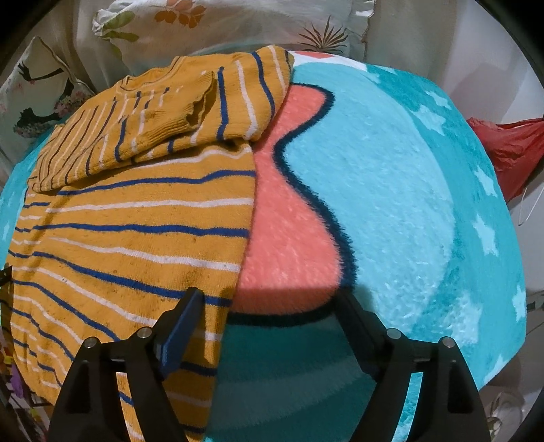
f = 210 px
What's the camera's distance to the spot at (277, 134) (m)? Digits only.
0.159
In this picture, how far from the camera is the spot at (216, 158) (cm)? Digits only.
14.3
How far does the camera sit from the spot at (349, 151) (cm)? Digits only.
15.1
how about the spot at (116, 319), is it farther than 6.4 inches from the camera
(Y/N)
N
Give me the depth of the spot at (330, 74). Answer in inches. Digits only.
7.8
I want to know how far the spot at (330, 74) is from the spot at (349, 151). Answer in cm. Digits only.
14.3
